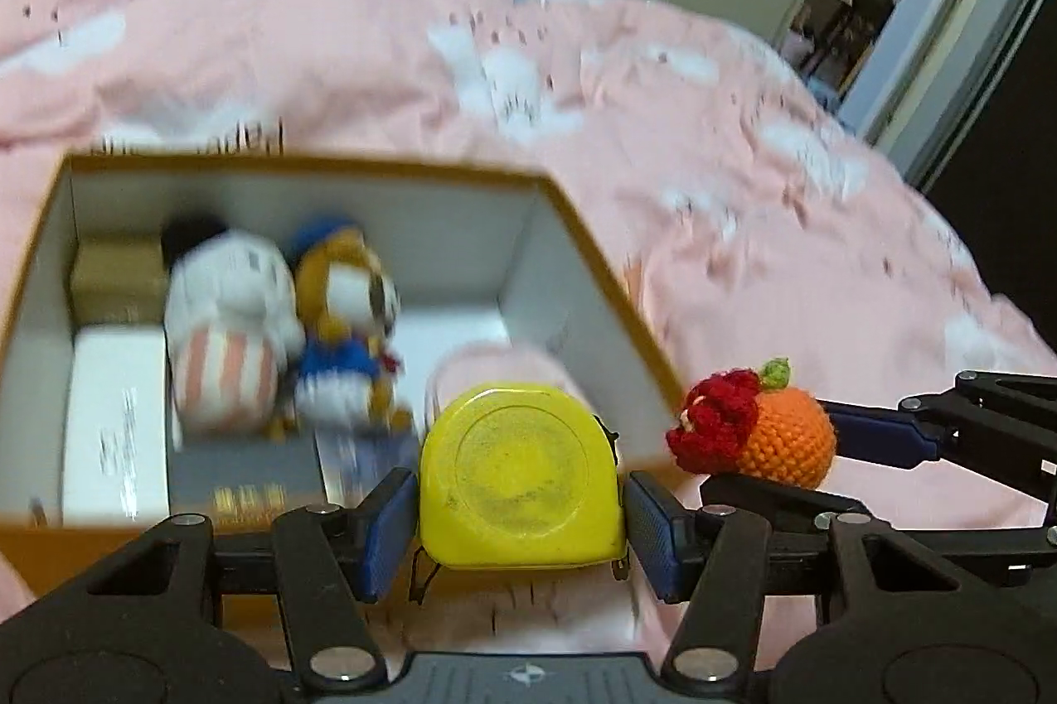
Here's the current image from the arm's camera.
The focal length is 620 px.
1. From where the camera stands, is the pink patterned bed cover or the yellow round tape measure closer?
The yellow round tape measure.
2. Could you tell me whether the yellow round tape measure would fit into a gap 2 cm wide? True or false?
False.
